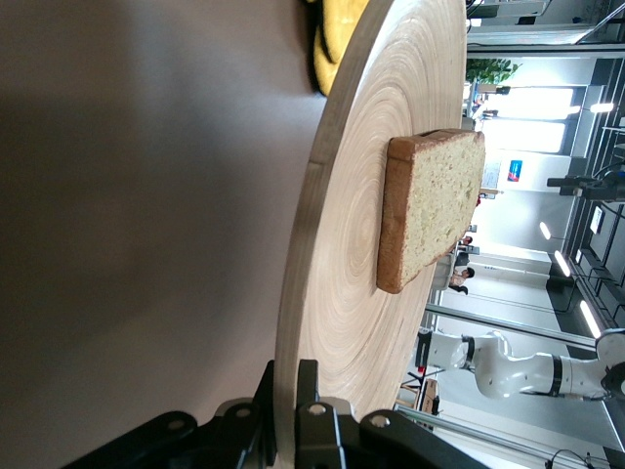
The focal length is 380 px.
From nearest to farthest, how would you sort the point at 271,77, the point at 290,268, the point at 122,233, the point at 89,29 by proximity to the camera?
the point at 290,268, the point at 89,29, the point at 122,233, the point at 271,77

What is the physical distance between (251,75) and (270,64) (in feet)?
0.119

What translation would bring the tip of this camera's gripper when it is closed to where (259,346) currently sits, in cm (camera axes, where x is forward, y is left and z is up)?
(26.1, 5.3, -5.9)

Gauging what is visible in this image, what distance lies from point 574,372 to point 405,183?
1.211m

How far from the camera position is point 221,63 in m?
0.292

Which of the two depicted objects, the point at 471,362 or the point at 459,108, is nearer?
the point at 459,108

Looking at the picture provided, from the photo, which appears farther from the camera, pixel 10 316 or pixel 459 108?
pixel 459 108

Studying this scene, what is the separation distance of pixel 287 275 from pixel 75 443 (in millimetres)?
205

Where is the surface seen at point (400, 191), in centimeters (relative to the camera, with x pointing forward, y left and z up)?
(20.7, -4.7, 2.6)

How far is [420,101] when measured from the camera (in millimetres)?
221

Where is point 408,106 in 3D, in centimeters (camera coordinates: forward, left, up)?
(21.2, -5.2, 7.4)

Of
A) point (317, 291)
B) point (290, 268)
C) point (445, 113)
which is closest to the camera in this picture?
point (290, 268)

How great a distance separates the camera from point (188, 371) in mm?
313

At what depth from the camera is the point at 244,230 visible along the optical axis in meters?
0.360

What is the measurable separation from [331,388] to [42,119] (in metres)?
0.198

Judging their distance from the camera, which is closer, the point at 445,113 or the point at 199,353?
the point at 445,113

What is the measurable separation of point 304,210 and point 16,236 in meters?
0.153

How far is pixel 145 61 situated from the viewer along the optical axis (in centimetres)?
22.8

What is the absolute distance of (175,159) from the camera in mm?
262

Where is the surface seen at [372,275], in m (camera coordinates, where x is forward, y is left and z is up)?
(0.232, -0.035, -0.022)

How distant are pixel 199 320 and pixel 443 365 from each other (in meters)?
1.037

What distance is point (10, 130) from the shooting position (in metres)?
0.167

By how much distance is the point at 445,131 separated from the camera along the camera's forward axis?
0.249m

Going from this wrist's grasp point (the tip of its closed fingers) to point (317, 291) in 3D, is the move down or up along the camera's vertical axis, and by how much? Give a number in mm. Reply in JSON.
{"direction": "up", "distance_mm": 39}

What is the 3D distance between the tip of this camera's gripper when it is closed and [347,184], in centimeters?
9.1

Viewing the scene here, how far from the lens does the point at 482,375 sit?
1146 millimetres

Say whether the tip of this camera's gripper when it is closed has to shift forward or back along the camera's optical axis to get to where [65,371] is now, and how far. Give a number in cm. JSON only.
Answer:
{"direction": "forward", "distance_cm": 4.5}
